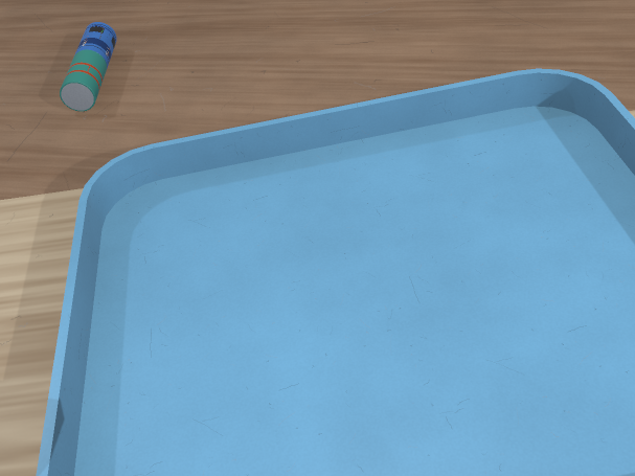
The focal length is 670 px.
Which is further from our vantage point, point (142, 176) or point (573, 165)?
point (142, 176)

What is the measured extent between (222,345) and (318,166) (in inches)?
3.79

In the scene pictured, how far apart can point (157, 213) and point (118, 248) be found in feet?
0.074

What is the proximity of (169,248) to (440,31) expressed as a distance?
197mm

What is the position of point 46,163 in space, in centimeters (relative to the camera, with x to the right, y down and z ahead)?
(-13.1, -3.6, 32.3)

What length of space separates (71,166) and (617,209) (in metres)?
0.239

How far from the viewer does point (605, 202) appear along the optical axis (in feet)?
0.826

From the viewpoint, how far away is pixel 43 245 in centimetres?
27.9

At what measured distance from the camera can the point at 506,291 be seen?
0.228m

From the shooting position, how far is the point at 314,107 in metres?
0.328

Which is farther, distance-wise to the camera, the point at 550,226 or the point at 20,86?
the point at 20,86

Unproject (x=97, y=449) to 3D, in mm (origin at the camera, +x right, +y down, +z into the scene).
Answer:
(-67, 65, 205)

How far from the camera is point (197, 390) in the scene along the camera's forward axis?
21.5 centimetres

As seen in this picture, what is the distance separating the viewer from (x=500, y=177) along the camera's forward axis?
0.269 meters

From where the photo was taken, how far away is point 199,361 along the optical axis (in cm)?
22.3

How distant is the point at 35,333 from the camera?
0.245 metres
